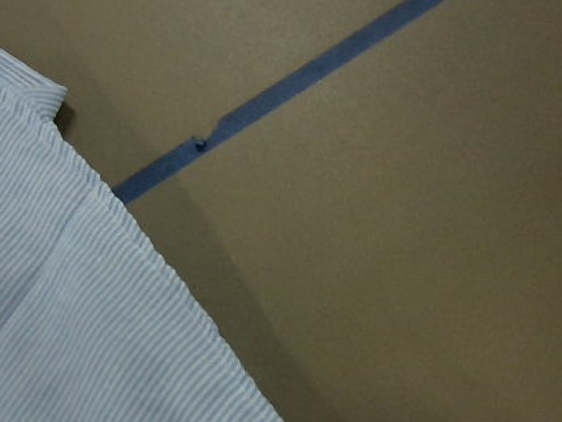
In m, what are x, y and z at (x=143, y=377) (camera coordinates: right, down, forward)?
(-0.045, 0.054, 0.195)

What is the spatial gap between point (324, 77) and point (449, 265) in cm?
8.9

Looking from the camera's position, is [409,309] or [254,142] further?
[254,142]

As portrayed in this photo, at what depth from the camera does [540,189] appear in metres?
0.21

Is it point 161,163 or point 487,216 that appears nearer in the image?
point 487,216

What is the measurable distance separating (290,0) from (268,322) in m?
0.14

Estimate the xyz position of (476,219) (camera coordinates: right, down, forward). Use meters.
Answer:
(0.068, 0.003, 0.212)

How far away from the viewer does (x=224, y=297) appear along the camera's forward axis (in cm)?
21.4

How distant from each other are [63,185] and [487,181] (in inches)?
6.14

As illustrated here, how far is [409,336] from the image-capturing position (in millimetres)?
201

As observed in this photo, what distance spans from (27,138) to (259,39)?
0.10 metres

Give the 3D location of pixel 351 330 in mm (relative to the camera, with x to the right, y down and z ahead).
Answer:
(24, 40, 205)

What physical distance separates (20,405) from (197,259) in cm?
7.8

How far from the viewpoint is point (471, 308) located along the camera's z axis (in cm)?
20.2

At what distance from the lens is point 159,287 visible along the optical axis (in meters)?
0.20

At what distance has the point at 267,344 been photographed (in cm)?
20.6

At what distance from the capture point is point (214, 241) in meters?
0.22

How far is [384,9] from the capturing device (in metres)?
0.25

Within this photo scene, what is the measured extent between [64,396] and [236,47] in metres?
0.15

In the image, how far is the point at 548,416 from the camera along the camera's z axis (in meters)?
0.19

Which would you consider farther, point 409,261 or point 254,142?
point 254,142
